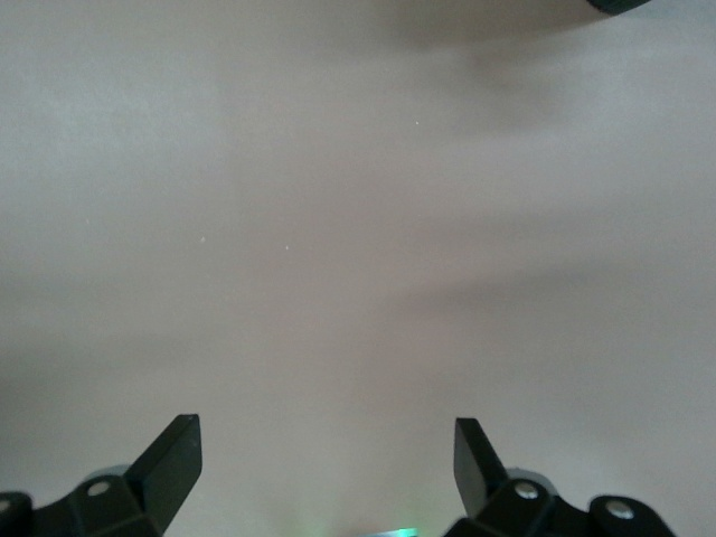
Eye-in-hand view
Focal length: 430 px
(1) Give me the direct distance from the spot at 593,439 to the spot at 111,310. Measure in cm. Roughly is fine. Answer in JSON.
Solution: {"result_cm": 69}
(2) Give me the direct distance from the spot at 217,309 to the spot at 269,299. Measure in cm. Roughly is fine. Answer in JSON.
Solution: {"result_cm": 7}
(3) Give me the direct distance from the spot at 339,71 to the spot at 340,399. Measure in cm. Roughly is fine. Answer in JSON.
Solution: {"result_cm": 41}
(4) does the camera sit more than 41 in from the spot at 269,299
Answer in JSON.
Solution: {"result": false}
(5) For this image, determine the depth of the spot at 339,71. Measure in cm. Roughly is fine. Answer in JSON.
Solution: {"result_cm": 48}
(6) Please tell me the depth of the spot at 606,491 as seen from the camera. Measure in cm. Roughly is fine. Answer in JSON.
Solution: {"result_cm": 66}
